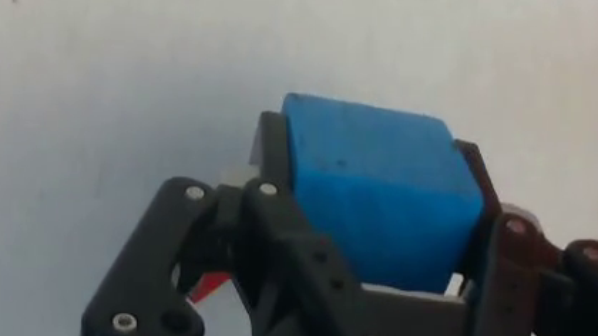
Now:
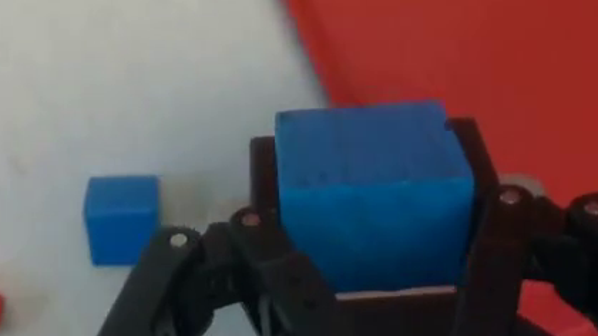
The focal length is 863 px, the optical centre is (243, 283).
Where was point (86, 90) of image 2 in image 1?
[415, 64]
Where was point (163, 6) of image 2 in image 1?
[524, 7]
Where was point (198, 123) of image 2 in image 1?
[498, 122]
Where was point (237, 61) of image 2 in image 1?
[561, 76]
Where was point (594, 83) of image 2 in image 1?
out of view
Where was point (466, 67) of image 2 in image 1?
out of view
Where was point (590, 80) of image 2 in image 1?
out of view
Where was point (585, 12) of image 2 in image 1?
out of view
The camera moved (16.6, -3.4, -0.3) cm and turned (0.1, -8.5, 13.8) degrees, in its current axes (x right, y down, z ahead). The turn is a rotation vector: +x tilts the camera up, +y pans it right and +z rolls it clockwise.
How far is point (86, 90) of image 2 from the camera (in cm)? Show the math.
Match in image 1: (415, 64)
Lens distortion: small
With the camera's turn undone = (415, 64) rotated by (-0.1, 8.5, -13.8) degrees = (491, 6)
Shift in x = 491 − 86 = 405 px
Pixels from centre = 491 − 243 = 248 px
Depth = (focal length × move right − pixels from centre × move ahead) ÷ shift = (863 × 16.6 − 248 × (-0.3)) ÷ 405 = (14325.8 − (-74.4)) ÷ 405 = 14400.2 ÷ 405 = 35.6 cm
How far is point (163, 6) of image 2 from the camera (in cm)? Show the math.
Match in image 1: (524, 7)
Lens distortion: small
With the camera's turn undone = (524, 7) rotated by (-0.1, 8.5, -13.8) degrees = (592, -85)
Shift in x = 592 − 163 = 429 px
Pixels from centre = 592 − 243 = 349 px
Depth = (focal length × move right − pixels from centre × move ahead) ÷ shift = (863 × 16.6 − 349 × (-0.3)) ÷ 429 = (14325.8 − (-104.7)) ÷ 429 = 14430.5 ÷ 429 = 33.6 cm
